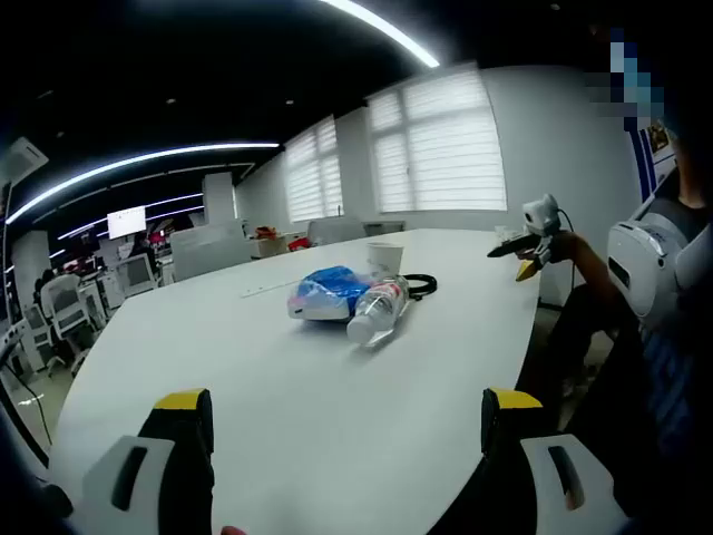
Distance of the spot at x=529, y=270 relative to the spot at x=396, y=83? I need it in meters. Roughly 3.20 metres.
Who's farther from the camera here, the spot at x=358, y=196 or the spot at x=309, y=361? The spot at x=358, y=196.
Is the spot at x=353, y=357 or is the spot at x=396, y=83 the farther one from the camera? The spot at x=396, y=83.
